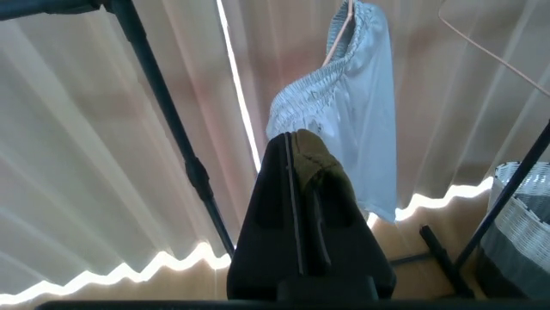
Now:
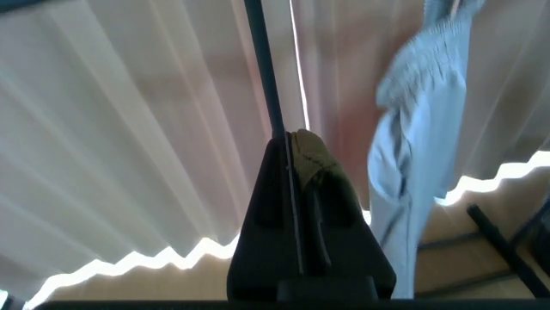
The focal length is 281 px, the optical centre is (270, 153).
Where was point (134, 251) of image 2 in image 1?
[86, 270]
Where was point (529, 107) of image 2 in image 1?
[470, 136]
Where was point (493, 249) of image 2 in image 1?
[441, 271]
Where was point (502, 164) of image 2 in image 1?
[451, 188]
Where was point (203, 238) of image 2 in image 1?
[159, 252]
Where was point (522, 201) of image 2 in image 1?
[470, 224]
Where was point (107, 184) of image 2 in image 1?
[48, 201]
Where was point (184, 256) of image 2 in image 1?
[139, 271]
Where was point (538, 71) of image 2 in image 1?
[473, 103]
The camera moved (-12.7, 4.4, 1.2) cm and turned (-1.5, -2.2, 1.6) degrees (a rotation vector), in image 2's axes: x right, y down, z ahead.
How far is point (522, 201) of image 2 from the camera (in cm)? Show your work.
Match in image 1: (470, 224)
Lens distortion: small
With the camera's turn undone = (470, 224) rotated by (1.5, 2.2, -1.6) degrees = (487, 212)
Disparity in x = 487 - 522 = -35 px
Pixels from centre = 487 - 270 = 217 px
Depth = (focal length · move right - pixels from centre · move ahead) / disparity = (281 · (-12.7) - 217 · 1.2) / (-35) = (-3568.7 - 260.4) / (-35) = -3829.1 / (-35) = 109.4 cm
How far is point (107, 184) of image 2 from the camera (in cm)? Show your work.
Match in image 1: (48, 201)
Lens distortion: small
With the camera's turn undone = (48, 201) rotated by (1.5, 2.2, -1.6) degrees = (67, 198)
Disparity in x = 67 - 107 = -40 px
Pixels from centre = 67 - 270 = -203 px
Depth = (focal length · move right - pixels from centre · move ahead) / disparity = (281 · (-12.7) - (-203) · 1.2) / (-40) = (-3568.7 - (-243.6)) / (-40) = -3325.1 / (-40) = 83.1 cm
